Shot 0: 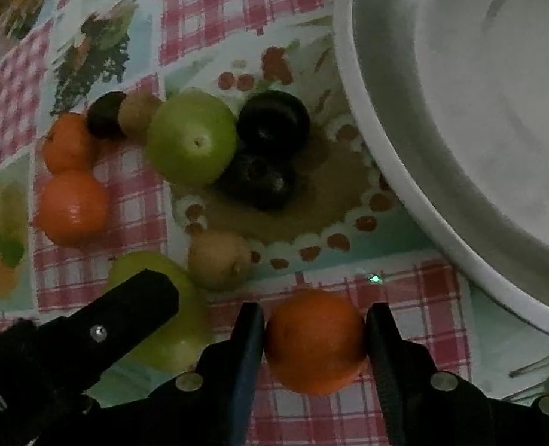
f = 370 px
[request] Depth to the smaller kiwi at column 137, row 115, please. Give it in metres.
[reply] The distance between the lens and the smaller kiwi at column 137, row 115 is 0.162 metres.
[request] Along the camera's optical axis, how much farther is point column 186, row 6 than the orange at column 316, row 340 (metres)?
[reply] The range offset of point column 186, row 6 beyond the orange at column 316, row 340 is 0.076 metres.
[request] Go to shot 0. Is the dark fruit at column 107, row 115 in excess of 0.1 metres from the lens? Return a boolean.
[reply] True
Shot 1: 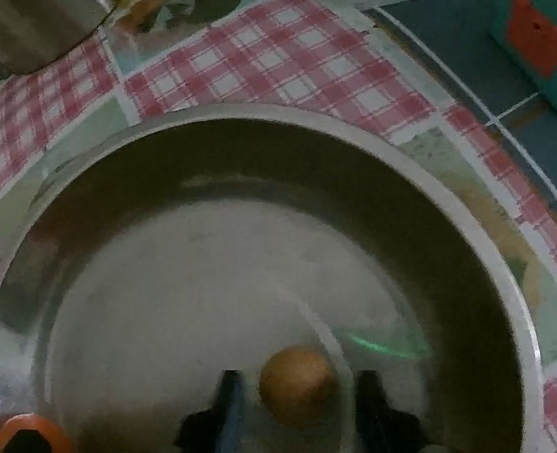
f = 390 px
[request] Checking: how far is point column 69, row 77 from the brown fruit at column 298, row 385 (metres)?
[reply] From point column 69, row 77 to the brown fruit at column 298, row 385 it is 0.243 metres.
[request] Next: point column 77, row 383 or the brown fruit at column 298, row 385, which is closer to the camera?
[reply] Of point column 77, row 383 and the brown fruit at column 298, row 385, the lower depth value goes to the brown fruit at column 298, row 385.
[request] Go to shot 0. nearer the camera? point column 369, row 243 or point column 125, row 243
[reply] Of point column 125, row 243 and point column 369, row 243, the one nearer the lens is point column 369, row 243.
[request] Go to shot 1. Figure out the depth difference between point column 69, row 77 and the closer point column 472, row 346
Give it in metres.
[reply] How much farther point column 69, row 77 is than point column 472, row 346 from the camera: 0.112 metres.
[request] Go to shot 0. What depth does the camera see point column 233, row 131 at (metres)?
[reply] The camera sees point column 233, row 131 at a depth of 0.132 metres.
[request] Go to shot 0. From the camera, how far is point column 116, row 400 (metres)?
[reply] The camera sees point column 116, row 400 at a depth of 0.173 metres.
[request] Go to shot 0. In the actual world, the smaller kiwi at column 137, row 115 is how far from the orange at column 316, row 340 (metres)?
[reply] The straight-line distance between the smaller kiwi at column 137, row 115 and the orange at column 316, row 340 is 0.129 metres.
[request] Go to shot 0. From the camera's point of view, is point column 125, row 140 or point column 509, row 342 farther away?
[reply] Of point column 509, row 342 and point column 125, row 140, the one sitting further away is point column 125, row 140.
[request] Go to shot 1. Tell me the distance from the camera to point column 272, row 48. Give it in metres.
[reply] Relative to the camera, point column 272, row 48 sits at a depth of 0.195 metres.
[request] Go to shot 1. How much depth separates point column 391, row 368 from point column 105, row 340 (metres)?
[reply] Measured from the camera, point column 105, row 340 sits behind point column 391, row 368 by 0.027 metres.
